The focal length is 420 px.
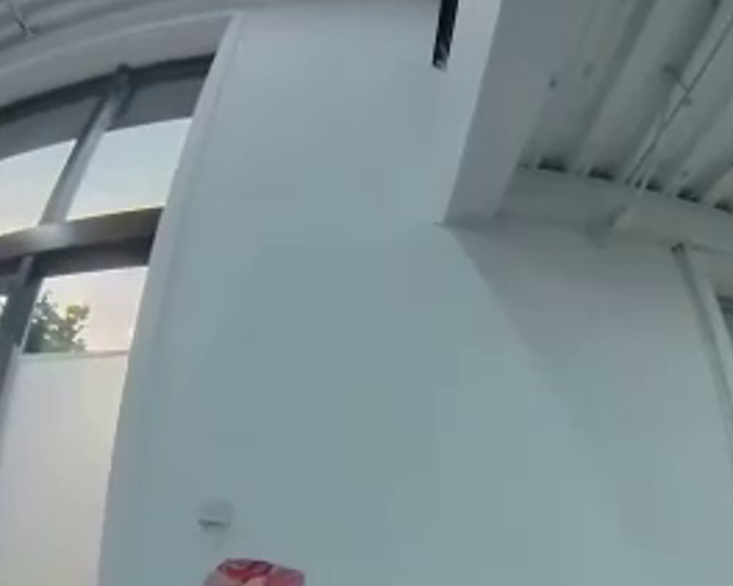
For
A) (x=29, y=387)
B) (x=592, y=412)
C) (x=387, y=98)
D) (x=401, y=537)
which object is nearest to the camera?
(x=401, y=537)

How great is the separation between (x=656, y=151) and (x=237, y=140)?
1920mm

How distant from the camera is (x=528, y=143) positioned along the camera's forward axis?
1.896m

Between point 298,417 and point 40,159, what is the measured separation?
2910mm

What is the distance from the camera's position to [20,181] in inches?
101.06

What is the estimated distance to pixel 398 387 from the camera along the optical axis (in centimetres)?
142.2

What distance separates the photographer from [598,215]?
73.83 inches

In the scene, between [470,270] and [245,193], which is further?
[245,193]

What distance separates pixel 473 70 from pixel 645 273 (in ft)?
3.750

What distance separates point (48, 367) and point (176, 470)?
1.149 metres

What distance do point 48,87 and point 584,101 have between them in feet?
12.757

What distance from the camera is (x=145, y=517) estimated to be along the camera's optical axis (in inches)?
43.95

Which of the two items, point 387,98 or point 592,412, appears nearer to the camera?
point 592,412

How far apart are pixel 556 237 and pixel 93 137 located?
297.5 centimetres

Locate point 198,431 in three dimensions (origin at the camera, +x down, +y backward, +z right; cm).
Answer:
(44.4, -129.6, -56.7)

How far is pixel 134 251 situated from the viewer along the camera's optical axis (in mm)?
2148

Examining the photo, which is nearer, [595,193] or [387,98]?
[595,193]

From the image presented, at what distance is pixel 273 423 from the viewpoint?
4.350 feet

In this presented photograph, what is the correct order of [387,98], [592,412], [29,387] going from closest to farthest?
[592,412], [29,387], [387,98]

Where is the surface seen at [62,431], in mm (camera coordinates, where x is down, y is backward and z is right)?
(553, -1588, -1409)

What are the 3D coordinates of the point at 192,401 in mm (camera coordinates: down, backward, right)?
(351, -1357, -602)

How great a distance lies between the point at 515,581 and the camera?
1.078 meters

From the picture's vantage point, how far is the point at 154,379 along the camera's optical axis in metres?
1.396
